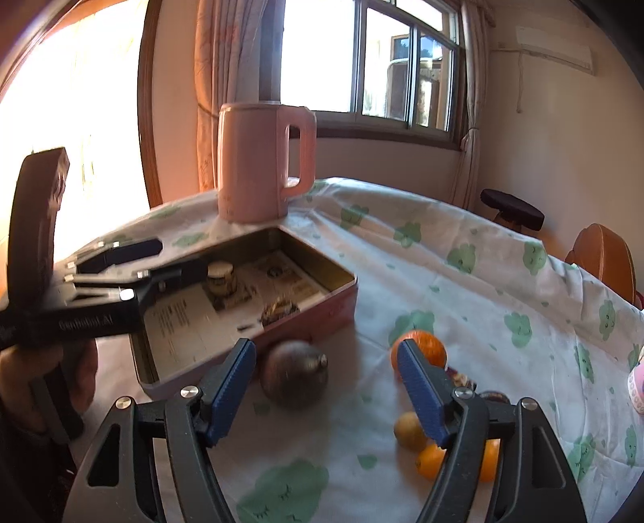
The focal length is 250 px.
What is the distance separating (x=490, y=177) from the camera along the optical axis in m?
1.851

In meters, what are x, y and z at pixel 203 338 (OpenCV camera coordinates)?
(-0.114, 0.058, 0.208)

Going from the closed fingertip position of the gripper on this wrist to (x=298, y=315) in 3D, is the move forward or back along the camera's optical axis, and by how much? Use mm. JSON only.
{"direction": "forward", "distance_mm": 59}

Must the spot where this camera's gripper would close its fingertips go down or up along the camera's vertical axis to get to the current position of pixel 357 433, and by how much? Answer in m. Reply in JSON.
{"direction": "down", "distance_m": 0.073}

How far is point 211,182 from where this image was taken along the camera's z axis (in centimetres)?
88.8

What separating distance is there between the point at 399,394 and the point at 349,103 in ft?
5.034

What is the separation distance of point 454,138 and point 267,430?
2.409 metres

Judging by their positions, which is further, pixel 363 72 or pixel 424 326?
pixel 363 72

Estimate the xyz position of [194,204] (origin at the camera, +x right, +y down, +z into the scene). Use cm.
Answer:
(-26.5, -14.9, 43.7)

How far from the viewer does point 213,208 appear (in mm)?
457

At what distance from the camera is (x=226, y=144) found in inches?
13.90

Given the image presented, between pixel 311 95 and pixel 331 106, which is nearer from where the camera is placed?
pixel 311 95

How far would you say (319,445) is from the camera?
140 millimetres

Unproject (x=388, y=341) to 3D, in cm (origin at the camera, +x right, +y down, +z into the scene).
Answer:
(5.9, 6.0, 21.8)

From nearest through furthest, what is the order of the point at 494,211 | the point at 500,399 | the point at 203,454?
the point at 203,454 < the point at 500,399 < the point at 494,211

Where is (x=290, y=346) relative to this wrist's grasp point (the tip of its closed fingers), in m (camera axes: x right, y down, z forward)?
(-0.024, 0.010, 0.032)

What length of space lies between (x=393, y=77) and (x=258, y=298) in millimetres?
1797

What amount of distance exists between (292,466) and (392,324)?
0.526ft

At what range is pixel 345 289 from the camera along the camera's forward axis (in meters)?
0.208

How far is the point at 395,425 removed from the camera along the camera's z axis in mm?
143

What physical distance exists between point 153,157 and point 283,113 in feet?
2.712

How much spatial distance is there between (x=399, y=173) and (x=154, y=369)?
1.775m

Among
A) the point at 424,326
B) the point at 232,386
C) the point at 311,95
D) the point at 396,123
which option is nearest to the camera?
the point at 232,386

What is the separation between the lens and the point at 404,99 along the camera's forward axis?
139.0 cm

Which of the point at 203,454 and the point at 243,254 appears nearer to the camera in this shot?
the point at 203,454

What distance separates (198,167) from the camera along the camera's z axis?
870 mm

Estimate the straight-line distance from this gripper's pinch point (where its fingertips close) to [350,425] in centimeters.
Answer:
7.6
